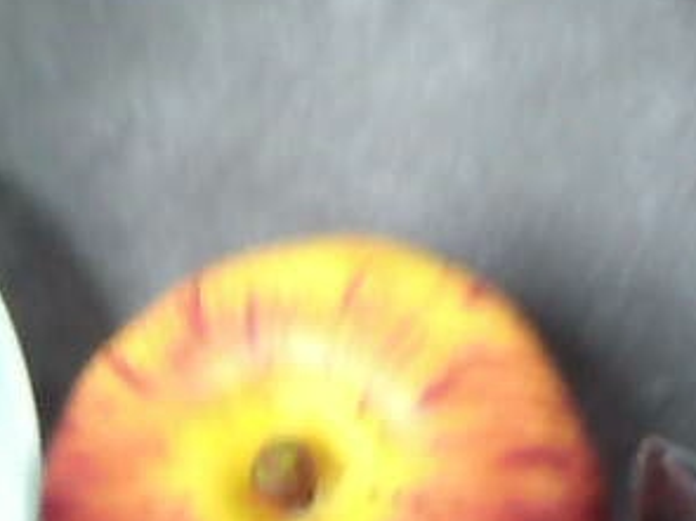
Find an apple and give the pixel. (319,517)
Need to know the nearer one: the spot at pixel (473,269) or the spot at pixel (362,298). spot at pixel (362,298)
